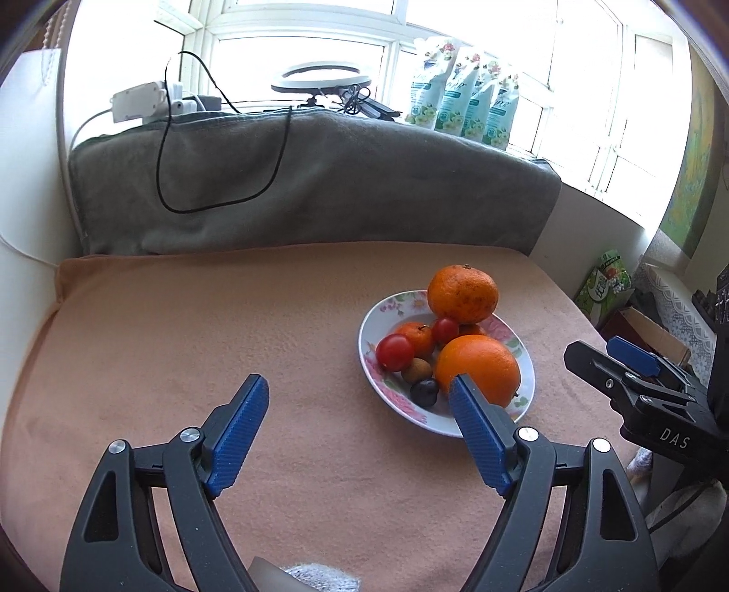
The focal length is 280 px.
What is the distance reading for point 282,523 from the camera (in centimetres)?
14.0

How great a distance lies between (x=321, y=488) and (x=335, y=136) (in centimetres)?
35.4

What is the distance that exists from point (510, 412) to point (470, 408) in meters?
0.155

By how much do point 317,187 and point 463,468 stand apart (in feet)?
1.089

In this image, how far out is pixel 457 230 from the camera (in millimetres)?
435

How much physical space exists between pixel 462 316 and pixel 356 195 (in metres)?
0.204

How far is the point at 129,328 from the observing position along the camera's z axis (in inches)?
9.35

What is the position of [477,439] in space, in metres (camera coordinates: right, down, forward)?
(0.040, 0.046, 0.081)

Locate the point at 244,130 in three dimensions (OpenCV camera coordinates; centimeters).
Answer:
(-13.4, -20.0, 26.1)

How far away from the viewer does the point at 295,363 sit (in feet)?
0.824

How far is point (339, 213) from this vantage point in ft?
1.159

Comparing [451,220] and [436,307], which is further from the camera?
[451,220]

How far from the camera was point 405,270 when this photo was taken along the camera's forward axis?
385mm

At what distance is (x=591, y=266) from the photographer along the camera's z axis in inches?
24.14

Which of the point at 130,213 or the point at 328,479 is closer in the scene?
the point at 328,479

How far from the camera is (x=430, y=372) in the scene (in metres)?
0.238

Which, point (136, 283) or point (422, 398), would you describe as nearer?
point (422, 398)

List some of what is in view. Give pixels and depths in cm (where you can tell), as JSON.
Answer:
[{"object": "bigger speckled mandarin", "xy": [463, 293], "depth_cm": 24.0}, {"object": "grey blanket", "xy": [319, 182], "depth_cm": 31.5}, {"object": "flowered white plate", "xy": [364, 345], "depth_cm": 24.2}, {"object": "ring light", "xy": [320, 75]}]
